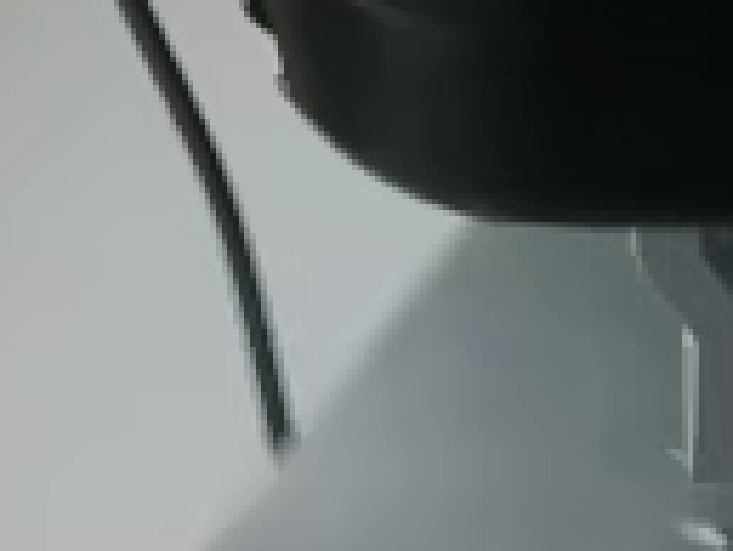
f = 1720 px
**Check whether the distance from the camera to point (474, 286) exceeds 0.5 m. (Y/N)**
N

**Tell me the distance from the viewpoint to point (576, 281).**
0.239 m

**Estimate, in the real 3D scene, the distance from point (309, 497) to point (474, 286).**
0.039 m

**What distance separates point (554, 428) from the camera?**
0.224 m

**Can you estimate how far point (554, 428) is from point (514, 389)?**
0.009 m

